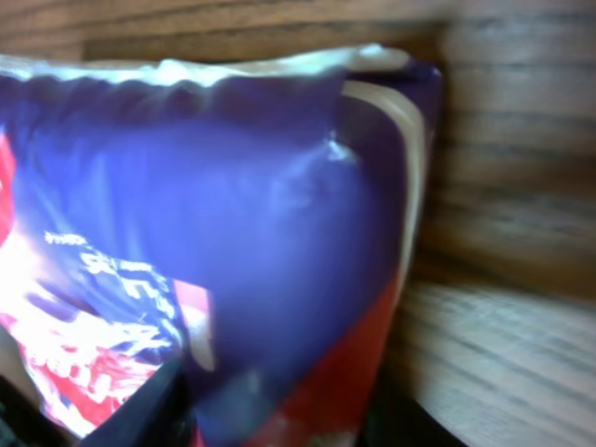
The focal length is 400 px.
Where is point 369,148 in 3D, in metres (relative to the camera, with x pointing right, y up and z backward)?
(0.009, 0.010, -0.054)

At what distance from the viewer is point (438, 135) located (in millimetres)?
88

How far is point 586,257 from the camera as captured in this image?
0.083 metres

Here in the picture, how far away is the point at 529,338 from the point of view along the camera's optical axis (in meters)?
0.096

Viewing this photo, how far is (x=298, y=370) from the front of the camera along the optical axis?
0.209 feet

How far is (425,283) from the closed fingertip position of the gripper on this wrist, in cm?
4.4

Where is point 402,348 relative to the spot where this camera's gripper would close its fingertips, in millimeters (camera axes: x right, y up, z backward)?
(36, -1, -22)

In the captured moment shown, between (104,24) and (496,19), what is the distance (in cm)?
11.5

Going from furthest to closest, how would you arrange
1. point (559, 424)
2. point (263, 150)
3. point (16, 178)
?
point (559, 424), point (16, 178), point (263, 150)

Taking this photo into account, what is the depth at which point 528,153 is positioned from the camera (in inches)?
3.17

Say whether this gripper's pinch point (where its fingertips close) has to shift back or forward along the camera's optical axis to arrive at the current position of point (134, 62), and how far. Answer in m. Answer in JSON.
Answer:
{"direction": "forward", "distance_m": 0.030}

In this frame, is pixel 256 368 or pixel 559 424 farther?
pixel 559 424

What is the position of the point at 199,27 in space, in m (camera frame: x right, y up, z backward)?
(-0.027, 0.054, -0.108)

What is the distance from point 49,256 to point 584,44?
107 millimetres

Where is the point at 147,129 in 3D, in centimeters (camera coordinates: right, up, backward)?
(-2.4, 1.5, -6.3)

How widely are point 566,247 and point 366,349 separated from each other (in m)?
0.050

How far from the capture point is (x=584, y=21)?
6.9 cm

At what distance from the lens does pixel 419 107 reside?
7.2 centimetres

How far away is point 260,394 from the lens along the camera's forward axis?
0.068m

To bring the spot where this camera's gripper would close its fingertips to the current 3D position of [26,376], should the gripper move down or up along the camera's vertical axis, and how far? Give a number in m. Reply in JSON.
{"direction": "down", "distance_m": 0.119}

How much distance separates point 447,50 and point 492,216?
0.036 metres

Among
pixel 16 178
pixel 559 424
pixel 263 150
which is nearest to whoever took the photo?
pixel 263 150

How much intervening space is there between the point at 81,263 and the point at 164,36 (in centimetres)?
7.4

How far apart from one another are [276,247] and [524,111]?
0.185ft

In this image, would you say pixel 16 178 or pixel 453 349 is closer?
pixel 16 178

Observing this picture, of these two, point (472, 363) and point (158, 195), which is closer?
point (158, 195)

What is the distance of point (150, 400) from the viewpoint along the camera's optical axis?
0.216 feet
